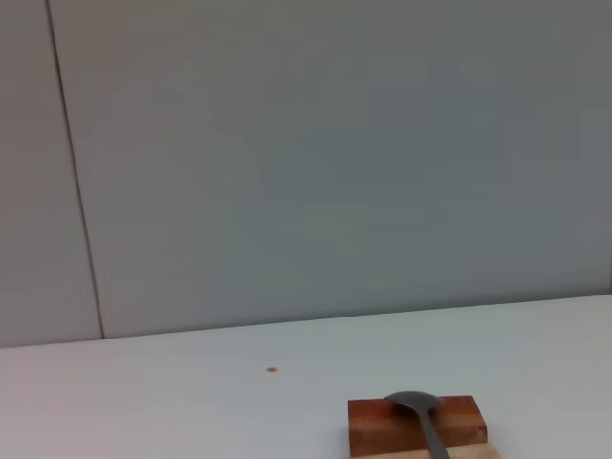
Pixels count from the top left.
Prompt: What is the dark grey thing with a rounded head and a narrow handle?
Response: It looks like a spoon.

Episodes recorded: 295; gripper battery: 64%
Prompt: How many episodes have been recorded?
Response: 295 episodes

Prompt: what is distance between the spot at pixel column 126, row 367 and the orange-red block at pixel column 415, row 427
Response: Approx. 22.0 cm.

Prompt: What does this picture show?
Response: It shows a mostly empty white surface in front of a grey wall, with a grey utensil lying on a reddish-brown object at the bottom.

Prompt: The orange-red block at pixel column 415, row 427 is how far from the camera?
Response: Approx. 25.8 cm.

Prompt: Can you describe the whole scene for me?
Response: A plain white surface meets a grey panelled wall, with a thin dark vertical seam toward the left. Near the bottom, right of centre, a dark grey spoon-like utensil rests against a reddish-brown, block-like object that is partly cut off by the edge of the photo. A small brownish spot marks the otherwise bare surface.

